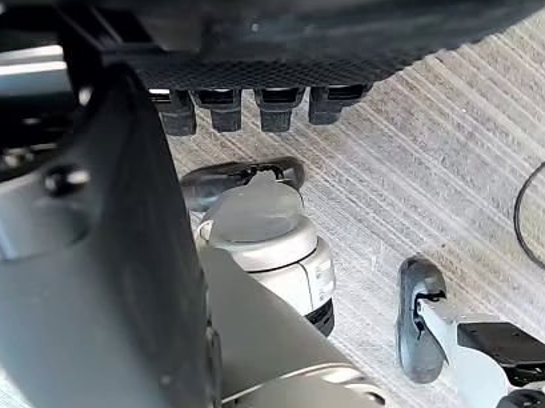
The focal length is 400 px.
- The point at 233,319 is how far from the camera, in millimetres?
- 155 millimetres.
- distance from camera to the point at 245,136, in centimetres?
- 59.2 centimetres.
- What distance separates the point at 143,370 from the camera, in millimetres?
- 60 millimetres.
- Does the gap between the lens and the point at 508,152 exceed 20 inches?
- Yes.
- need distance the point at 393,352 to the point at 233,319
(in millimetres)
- 580 millimetres.
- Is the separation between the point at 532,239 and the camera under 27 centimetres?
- No.
